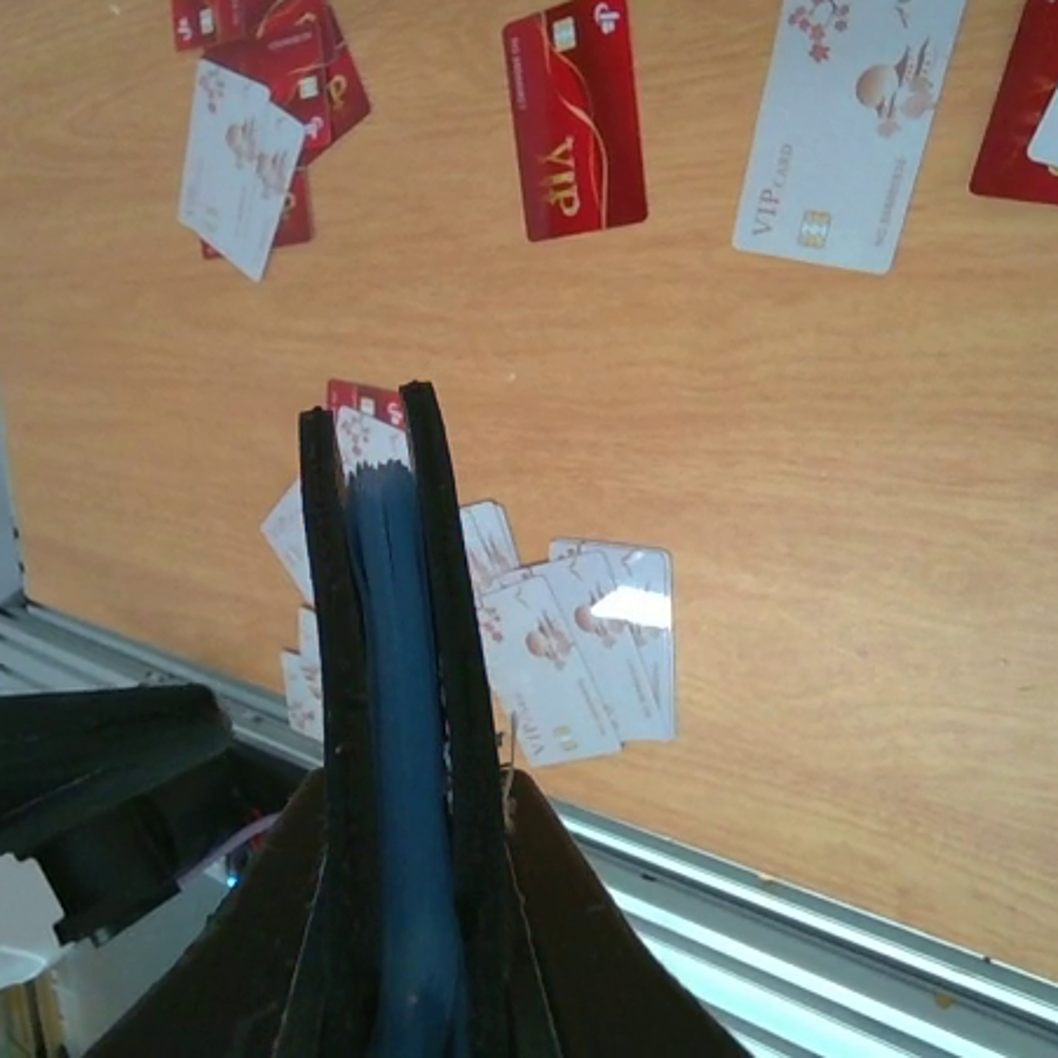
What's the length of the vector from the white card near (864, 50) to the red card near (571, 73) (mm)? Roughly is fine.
105 millimeters

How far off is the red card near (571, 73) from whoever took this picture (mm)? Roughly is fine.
351 millimeters

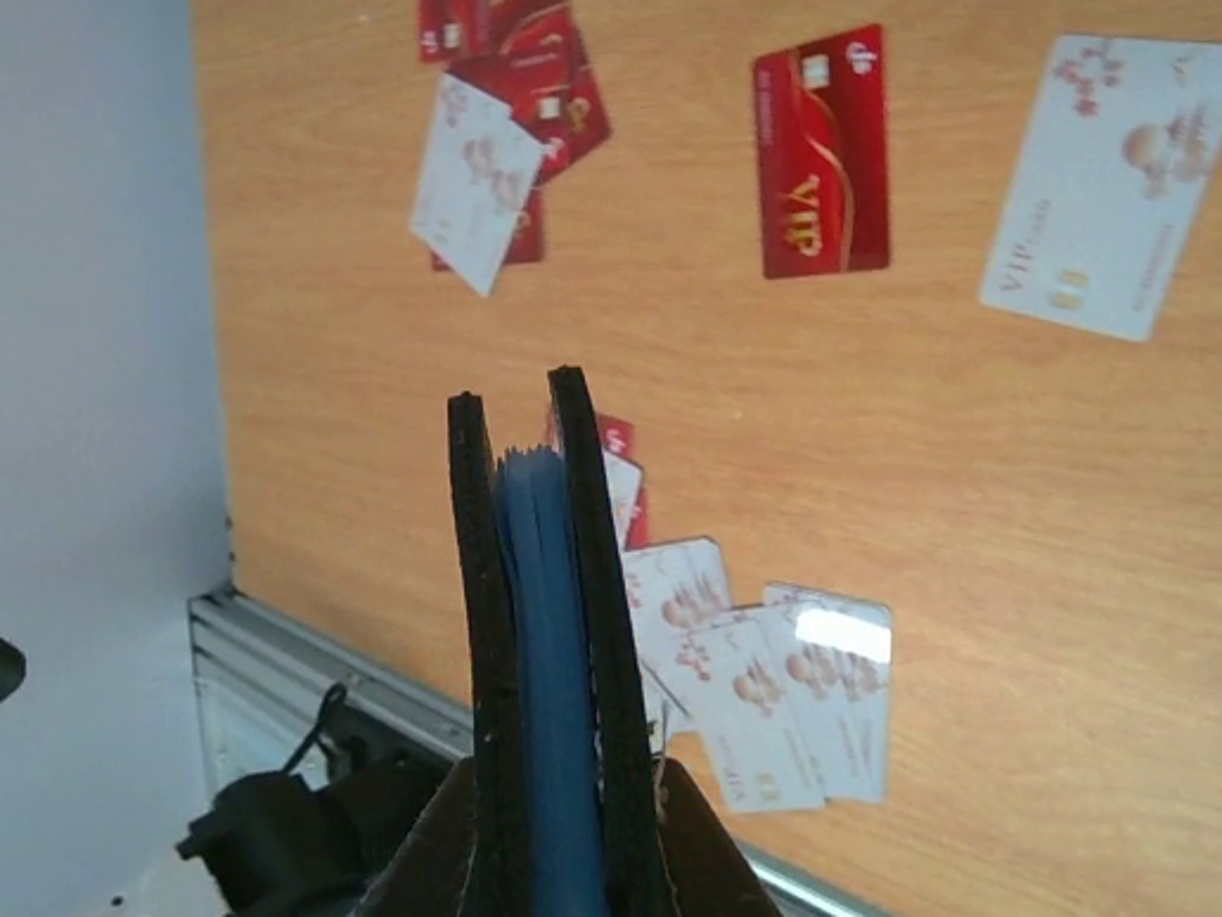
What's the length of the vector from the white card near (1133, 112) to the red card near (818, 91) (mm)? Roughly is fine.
107 millimeters

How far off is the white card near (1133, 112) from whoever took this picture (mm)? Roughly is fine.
278 millimeters

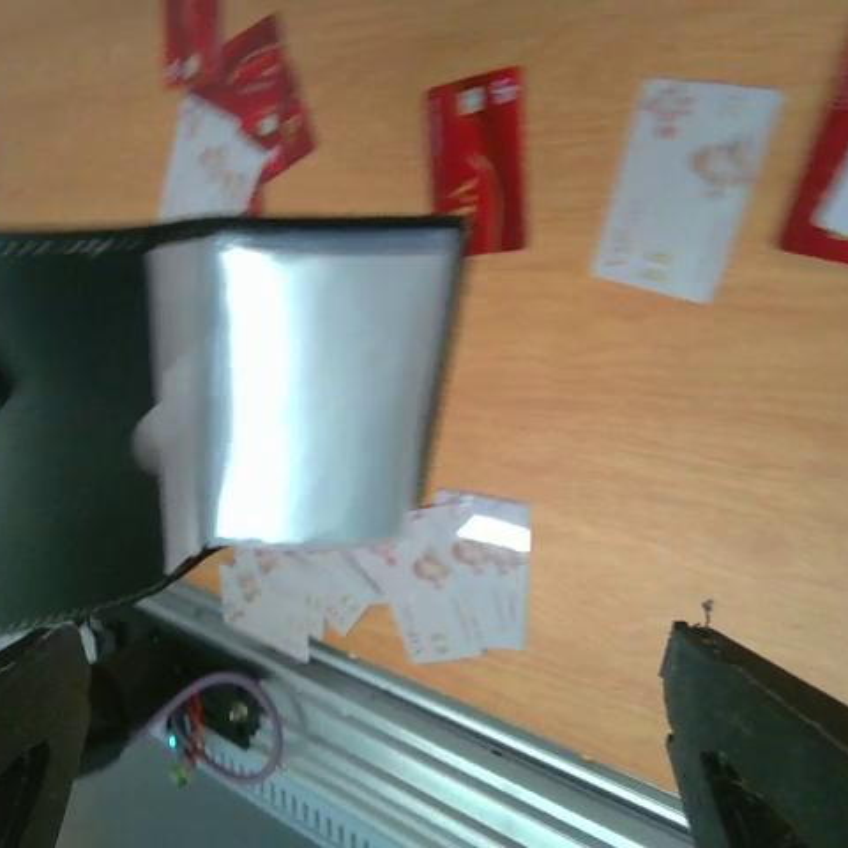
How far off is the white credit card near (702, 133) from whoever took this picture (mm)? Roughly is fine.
284 millimeters

